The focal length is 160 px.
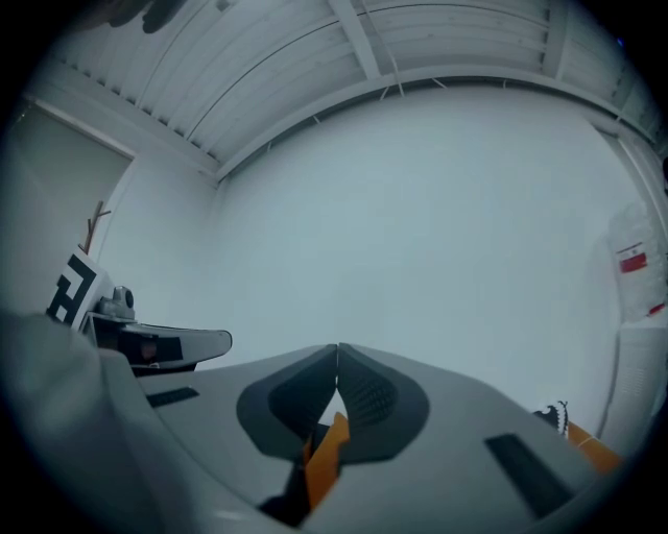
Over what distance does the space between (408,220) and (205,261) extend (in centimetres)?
168.3

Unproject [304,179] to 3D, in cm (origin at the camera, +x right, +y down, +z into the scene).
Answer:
(-20.9, -57.5, 95.4)

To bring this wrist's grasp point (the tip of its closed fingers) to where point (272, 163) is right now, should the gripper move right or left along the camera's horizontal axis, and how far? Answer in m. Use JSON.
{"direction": "left", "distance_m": 0.544}

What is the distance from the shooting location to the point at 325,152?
37.25 inches

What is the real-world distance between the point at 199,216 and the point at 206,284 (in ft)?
2.357

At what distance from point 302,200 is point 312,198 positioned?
7.6 cm

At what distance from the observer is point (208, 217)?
4.421 ft

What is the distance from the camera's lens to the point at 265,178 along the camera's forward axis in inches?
45.56

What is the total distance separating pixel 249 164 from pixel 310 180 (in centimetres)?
103.1

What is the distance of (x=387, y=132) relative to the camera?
77.6cm

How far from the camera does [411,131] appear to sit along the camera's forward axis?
70.9 cm

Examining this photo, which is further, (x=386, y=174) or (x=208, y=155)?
(x=208, y=155)

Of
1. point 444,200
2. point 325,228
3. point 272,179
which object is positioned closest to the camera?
point 444,200

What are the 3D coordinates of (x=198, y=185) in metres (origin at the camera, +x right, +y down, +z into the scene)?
(-1.468, -0.878, 1.260)

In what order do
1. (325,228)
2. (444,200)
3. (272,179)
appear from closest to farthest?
(444,200), (325,228), (272,179)

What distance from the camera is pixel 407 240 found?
618 millimetres

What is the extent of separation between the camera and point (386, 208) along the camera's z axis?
685 mm

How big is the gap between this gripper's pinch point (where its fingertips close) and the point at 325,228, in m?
0.734

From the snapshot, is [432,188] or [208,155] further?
[208,155]

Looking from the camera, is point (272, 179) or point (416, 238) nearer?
point (416, 238)

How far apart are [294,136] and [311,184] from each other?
763 mm

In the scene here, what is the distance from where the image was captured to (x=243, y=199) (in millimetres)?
1220

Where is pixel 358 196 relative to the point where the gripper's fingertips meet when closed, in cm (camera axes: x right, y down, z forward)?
(12.2, -41.2, 65.3)

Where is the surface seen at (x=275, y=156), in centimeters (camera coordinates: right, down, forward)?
(-54.8, -99.2, 120.1)

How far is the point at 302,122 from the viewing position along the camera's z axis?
3.757 ft

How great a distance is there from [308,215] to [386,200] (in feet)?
1.412
